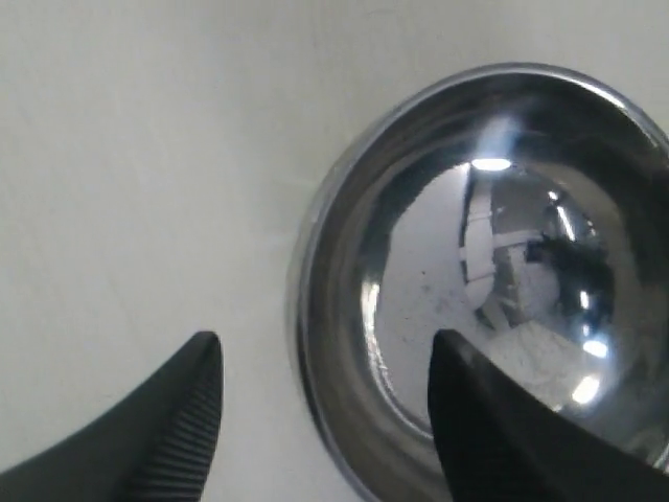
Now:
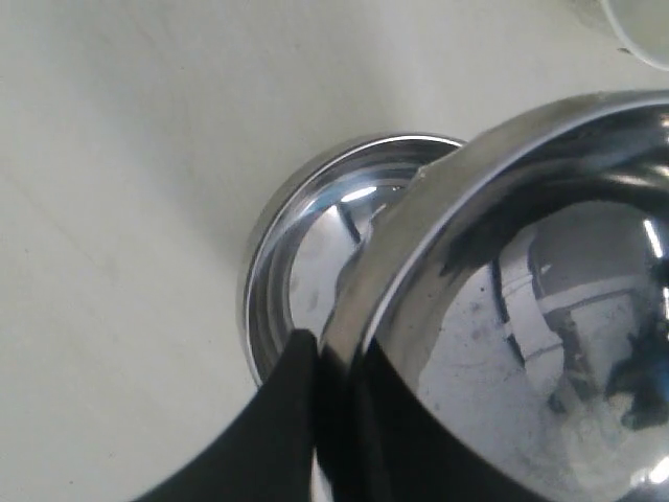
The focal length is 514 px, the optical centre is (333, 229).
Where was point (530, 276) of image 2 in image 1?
moved
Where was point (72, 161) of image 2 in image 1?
out of view
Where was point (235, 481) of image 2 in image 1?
on the gripper
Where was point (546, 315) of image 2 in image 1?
moved
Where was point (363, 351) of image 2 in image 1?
on the gripper
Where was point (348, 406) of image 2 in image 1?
on the gripper
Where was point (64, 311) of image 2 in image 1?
out of view
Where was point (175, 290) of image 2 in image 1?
out of view
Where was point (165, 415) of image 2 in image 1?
out of view
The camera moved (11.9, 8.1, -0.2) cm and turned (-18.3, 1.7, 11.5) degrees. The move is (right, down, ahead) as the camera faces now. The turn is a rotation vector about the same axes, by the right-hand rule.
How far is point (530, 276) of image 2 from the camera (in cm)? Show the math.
In image 1: it moved, so can't triangulate
Depth ≈ 13.9 cm
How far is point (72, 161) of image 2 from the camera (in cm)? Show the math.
In image 1: out of view, so can't triangulate
Depth ≈ 22.0 cm
